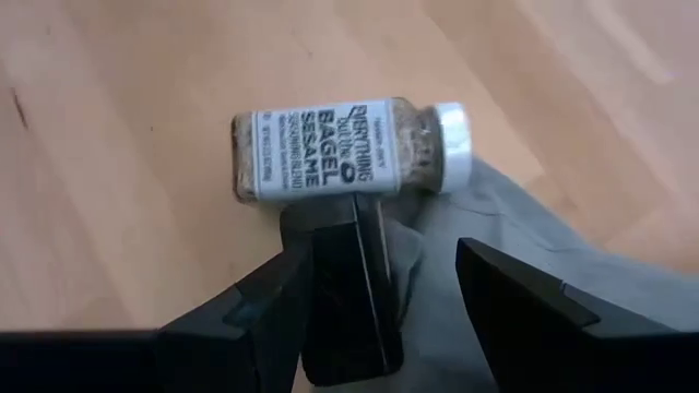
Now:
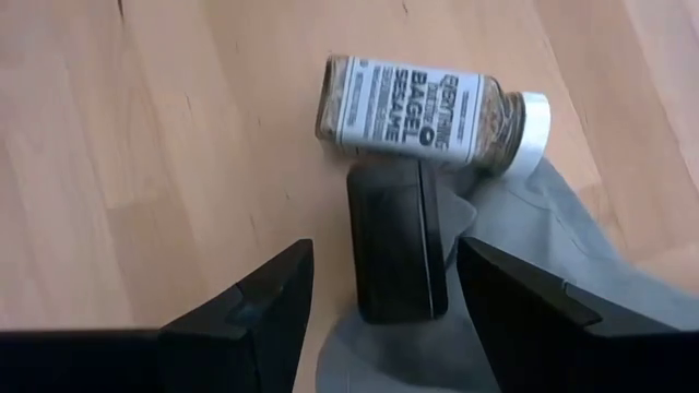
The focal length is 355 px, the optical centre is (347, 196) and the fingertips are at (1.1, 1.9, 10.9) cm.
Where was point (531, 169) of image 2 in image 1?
[466, 176]
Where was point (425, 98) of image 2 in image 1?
[337, 135]
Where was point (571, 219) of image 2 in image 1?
[527, 217]
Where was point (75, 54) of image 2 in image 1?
out of view
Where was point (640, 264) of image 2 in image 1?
[609, 244]
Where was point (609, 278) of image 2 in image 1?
[580, 269]
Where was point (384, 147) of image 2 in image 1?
[308, 194]
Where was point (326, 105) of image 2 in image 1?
[239, 167]
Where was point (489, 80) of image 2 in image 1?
[398, 100]
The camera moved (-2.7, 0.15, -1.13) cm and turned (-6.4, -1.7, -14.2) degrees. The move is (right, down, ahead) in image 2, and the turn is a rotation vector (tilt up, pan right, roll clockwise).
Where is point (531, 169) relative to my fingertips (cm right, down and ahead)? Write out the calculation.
Same point in image 1: (466, 176)
Lens distortion: small
With the camera's turn undone = (466, 176) rotated by (6.4, 1.7, 14.2) degrees = (485, 168)
Disparity in x = 485 - 531 = -46 px
Pixels from centre = 485 - 347 = 138 px
Depth = (focal length * move right - pixels from centre * move ahead) / disparity = (355 * (-2.7) - 138 * (-1.13)) / (-46) = (-958.5 - (-155.94)) / (-46) = -802.56 / (-46) = 17.4 cm
Right of the camera = (x - centre x) * depth / focal length = (531 - 347) * 17.4 / 355 = 9.0 cm
Down from the camera = (y - centre y) * depth / focal length = (169 - 196) * 17.4 / 355 = -1.3 cm
Offset = (right, down, depth) - fingertips = (9.0, -1.3, 17.4) - (1.1, 1.9, 10.9) = (7.9, -3.2, 6.5) cm
If I closed now, would that point be between the fingertips? no
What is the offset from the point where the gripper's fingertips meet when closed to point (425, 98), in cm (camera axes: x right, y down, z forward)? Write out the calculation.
Same point in image 1: (337, 135)
Lens distortion: small
With the camera's turn undone = (337, 135) rotated by (6.4, 1.7, 14.2) degrees = (368, 94)
Disparity in x = 368 - 425 = -57 px
Pixels from centre = 368 - 347 = 21 px
Depth = (focal length * move right - pixels from centre * move ahead) / disparity = (355 * (-2.7) - 21 * (-1.13)) / (-57) = (-958.5 - (-23.73)) / (-57) = -934.77 / (-57) = 16.4 cm
Right of the camera = (x - centre x) * depth / focal length = (425 - 347) * 16.4 / 355 = 3.6 cm
Down from the camera = (y - centre y) * depth / focal length = (98 - 196) * 16.4 / 355 = -4.5 cm
Offset = (right, down, depth) - fingertips = (3.6, -4.5, 16.4) - (1.1, 1.9, 10.9) = (2.5, -6.4, 5.5) cm
If I closed now, would that point be between the fingertips? no
